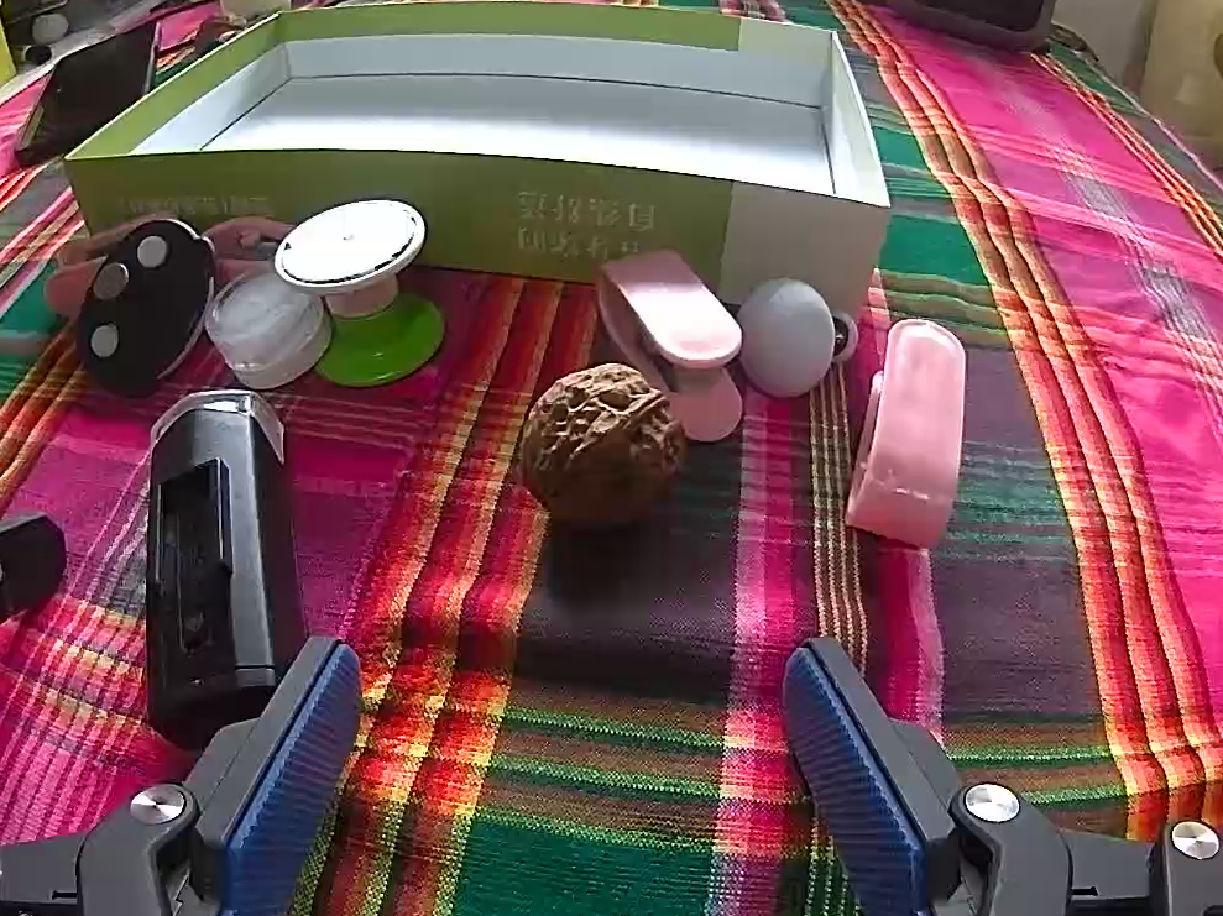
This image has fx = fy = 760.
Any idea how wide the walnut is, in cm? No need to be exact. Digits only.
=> 3
